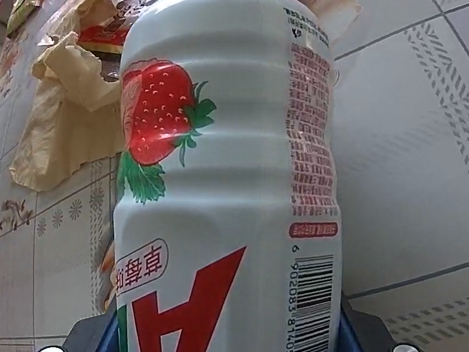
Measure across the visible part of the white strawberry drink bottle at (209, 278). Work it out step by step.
Real span: about 5.5 cm
Edges: (116, 280), (340, 277)
Span in pixels = sqrt((340 - 116)^2 + (280 - 277)^2) = 224 px
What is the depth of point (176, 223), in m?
0.077
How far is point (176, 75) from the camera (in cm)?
8.2
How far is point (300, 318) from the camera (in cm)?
7.8
